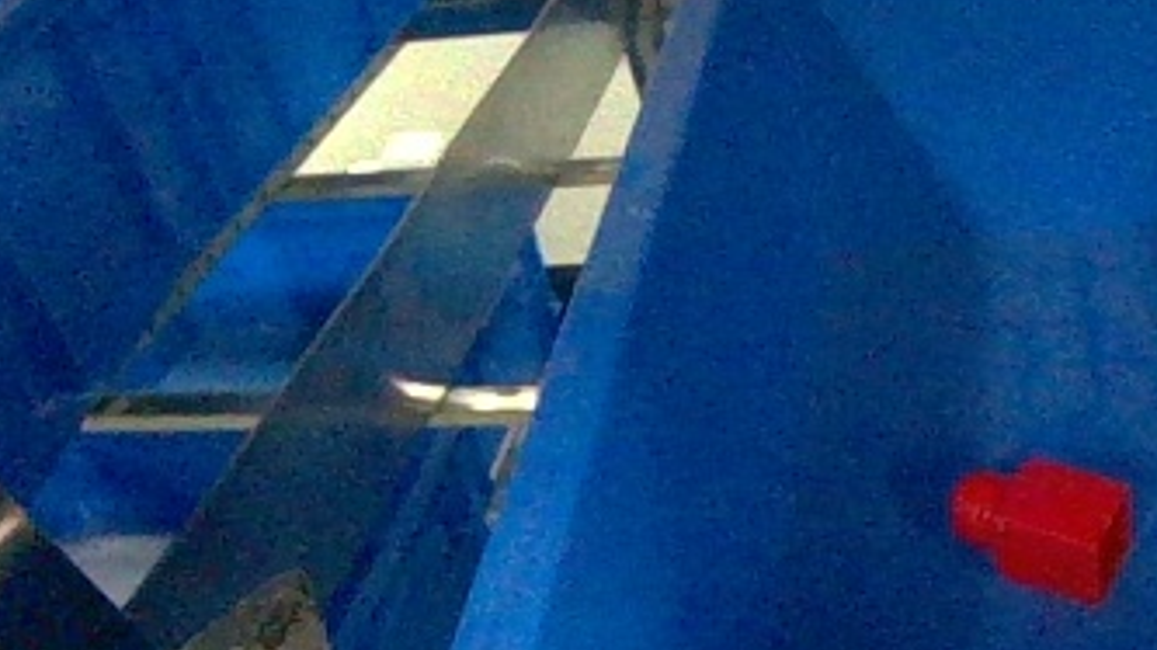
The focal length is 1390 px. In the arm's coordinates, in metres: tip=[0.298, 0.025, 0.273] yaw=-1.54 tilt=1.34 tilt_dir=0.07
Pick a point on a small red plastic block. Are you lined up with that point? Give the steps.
Small red plastic block: at (1051, 519)
Spot straight below the gripper: below the image
Gap right in the image ≈ 0.028 m
Gap up in the image ≈ 0.231 m
Image right, in the arm's axes = (cos(yaw), sin(yaw)) = (cos(-1.54), sin(-1.54)) = (0.031, -1.000)
Image up, in the arm's axes = (-sin(yaw), cos(yaw)) = (1.000, 0.031)
Move = gap right × image right + gap up × image up = 0.028 × (0.031, -1.000) + 0.231 × (1.000, 0.031) = (0.232, -0.021) m
Goal = tip + move = (0.298, 0.025) + (0.232, -0.021) = (0.530, 0.004) m
Length of the move = √(0.232² + (-0.021)²) = 0.233 m
Lined up (within 0.02 m)? 0.233 ≥ 0.02, so no
